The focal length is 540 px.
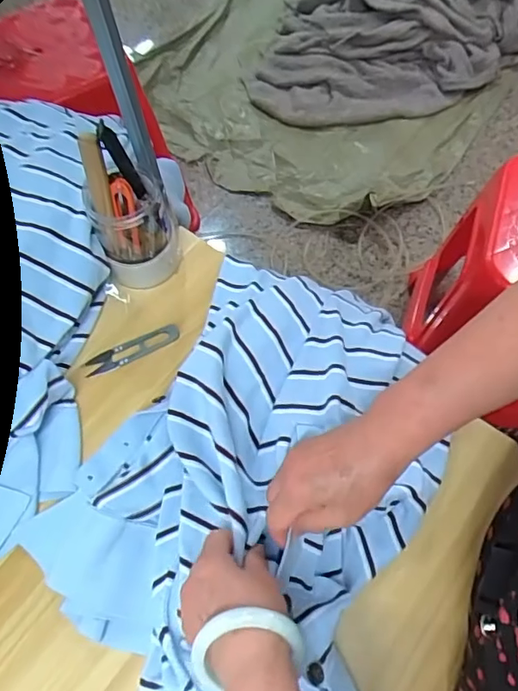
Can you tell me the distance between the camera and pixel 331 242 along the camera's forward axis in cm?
149.4

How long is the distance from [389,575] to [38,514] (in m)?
0.315

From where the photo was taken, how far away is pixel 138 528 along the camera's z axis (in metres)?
0.469

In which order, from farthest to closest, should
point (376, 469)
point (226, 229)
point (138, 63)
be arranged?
point (138, 63), point (226, 229), point (376, 469)

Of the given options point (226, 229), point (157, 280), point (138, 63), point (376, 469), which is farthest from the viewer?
point (138, 63)

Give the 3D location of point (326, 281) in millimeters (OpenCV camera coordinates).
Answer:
(182, -172, 1454)

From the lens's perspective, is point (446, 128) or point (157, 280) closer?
point (157, 280)

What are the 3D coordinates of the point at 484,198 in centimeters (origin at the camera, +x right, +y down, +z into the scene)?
(42.4, -27.6, 101.6)

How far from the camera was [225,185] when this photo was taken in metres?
1.570

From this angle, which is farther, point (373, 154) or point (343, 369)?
point (373, 154)

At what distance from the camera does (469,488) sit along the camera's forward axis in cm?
49.9

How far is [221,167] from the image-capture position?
1593 mm

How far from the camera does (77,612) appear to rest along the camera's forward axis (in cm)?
44.9

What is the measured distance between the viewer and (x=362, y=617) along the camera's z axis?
45.7cm

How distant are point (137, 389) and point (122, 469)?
87 mm

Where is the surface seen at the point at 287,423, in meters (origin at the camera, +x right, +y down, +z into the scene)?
(0.025, 0.069, 0.478)

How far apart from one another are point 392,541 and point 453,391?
0.194m

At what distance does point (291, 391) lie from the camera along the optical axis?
1.617ft

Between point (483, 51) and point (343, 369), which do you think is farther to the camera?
point (483, 51)

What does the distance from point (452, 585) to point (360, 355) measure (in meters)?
0.215

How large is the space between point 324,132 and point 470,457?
4.469 ft

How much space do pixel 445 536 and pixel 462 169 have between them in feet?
4.510

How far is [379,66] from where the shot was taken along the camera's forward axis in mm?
1667
